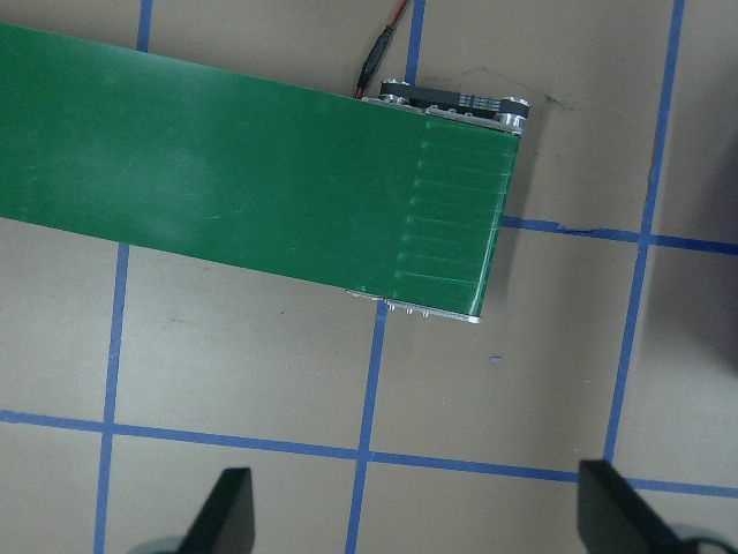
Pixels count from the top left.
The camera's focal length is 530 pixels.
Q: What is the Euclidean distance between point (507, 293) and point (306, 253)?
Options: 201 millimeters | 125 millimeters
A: 201 millimeters
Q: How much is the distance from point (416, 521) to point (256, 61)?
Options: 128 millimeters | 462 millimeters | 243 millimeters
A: 462 millimeters
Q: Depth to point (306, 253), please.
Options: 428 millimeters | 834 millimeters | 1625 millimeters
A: 428 millimeters
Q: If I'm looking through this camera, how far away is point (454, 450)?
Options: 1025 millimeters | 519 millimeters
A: 519 millimeters
